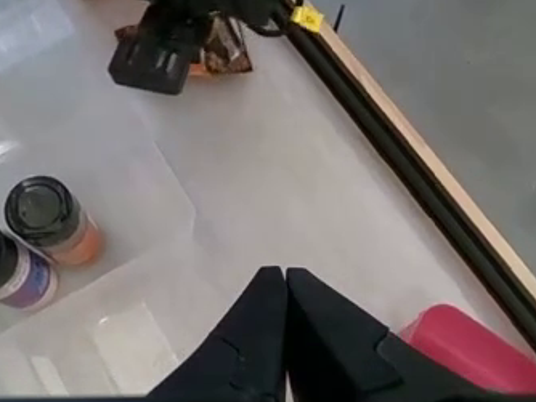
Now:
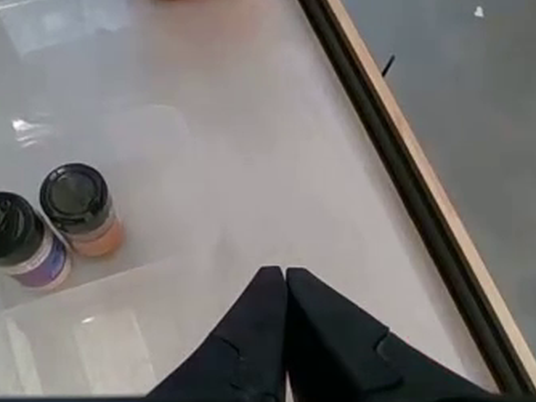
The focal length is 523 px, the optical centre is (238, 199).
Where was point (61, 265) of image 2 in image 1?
[46, 279]
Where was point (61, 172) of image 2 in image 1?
[23, 187]
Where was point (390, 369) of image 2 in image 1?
on the gripper
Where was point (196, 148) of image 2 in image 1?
[158, 137]
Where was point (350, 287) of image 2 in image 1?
[335, 242]
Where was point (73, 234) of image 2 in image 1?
[48, 247]
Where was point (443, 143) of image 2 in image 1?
[415, 82]
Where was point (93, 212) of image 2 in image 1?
[62, 221]
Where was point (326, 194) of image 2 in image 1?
[295, 156]
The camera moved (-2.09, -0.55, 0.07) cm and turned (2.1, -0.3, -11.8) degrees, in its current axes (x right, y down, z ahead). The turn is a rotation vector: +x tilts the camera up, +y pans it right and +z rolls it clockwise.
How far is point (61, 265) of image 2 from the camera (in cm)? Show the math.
In image 1: (46, 279)
Lens distortion: small
Corrected for the turn = (46, 279) rotated by (-2.1, 0.3, 11.8) degrees = (34, 257)
Parallax in x = 34 − 61 = -27 px
Pixels from centre = 34 − 238 = -204 px
Depth = (focal length × move right − pixels from centre × move ahead) / parallax = (523 × (-2.09) − (-204) × 0.07) / (-27) = (-1093.07 − (-14.28)) / (-27) = -1078.79 / (-27) = 40.0 cm
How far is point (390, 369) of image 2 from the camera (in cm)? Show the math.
In image 1: it moves with the camera, so can't triangulate
Depth by eye ≈ 6.4 cm
